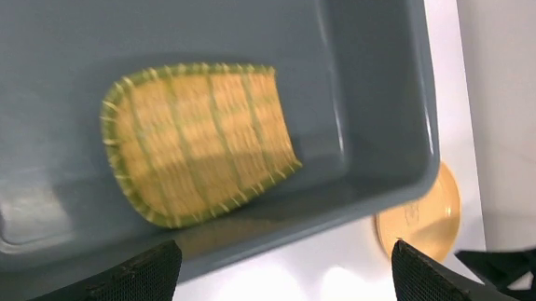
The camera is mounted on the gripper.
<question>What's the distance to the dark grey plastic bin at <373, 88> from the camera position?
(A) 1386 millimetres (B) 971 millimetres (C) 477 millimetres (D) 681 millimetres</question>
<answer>C</answer>
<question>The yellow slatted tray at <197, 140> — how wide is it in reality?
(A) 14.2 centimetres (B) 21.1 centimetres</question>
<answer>B</answer>
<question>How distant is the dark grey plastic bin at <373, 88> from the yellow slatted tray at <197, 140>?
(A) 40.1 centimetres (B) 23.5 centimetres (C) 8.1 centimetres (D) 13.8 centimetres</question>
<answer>B</answer>
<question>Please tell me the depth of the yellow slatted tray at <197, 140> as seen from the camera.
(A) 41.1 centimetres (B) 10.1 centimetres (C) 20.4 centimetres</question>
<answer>A</answer>
